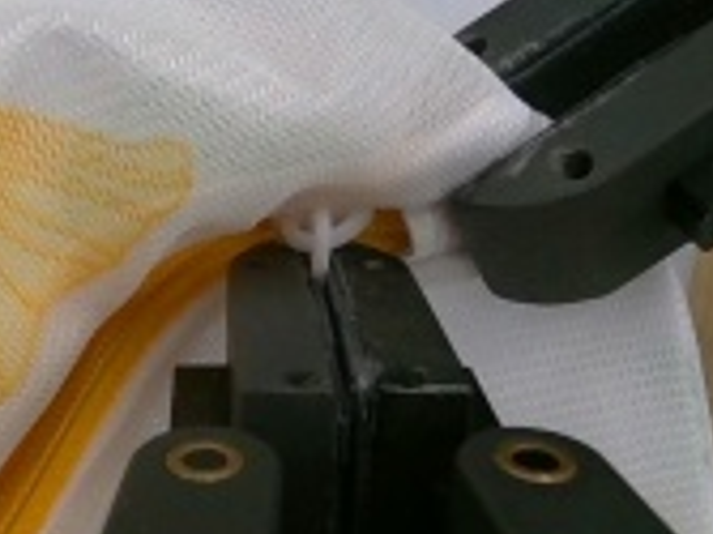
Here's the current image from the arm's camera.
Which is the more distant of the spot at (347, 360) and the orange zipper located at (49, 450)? The orange zipper located at (49, 450).
